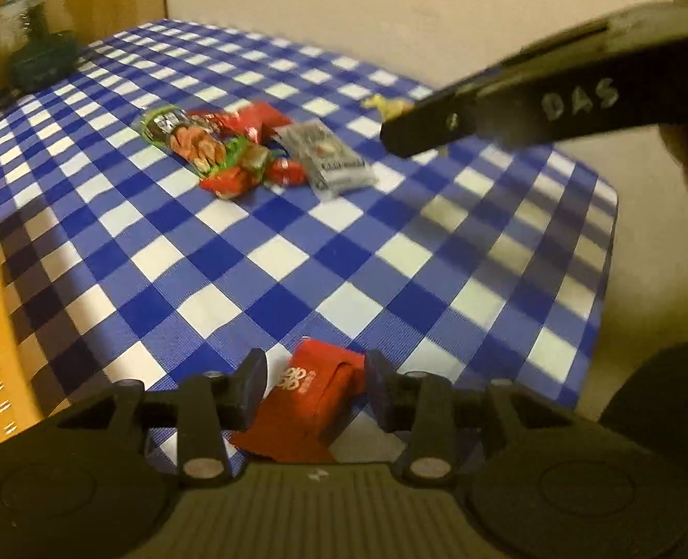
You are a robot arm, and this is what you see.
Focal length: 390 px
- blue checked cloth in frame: yes
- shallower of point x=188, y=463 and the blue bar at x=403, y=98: no blue bar in view
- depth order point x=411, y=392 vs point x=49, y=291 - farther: point x=49, y=291
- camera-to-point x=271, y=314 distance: 8.1 inches
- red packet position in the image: x=312, y=402
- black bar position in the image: x=509, y=117
